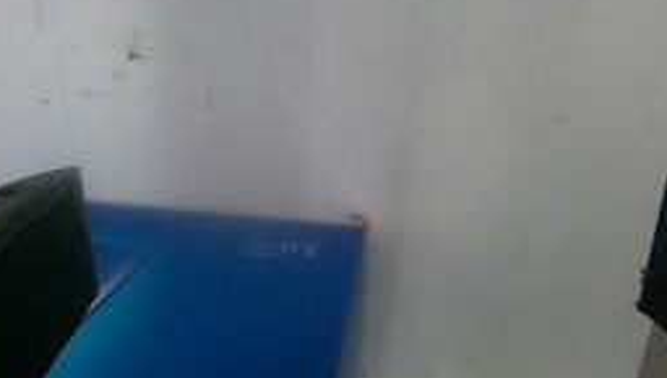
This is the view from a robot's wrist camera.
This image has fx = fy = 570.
Q: How far apart are the blue box seen at (x=201, y=353) and the point at (x=587, y=295) in real space, point to point? Answer in a sentence.
A: As the crow flies, the blue box seen at (x=201, y=353) to the point at (x=587, y=295) is 0.19m.
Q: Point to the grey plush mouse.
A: I'd need a view that shows the grey plush mouse, and this one doesn't.
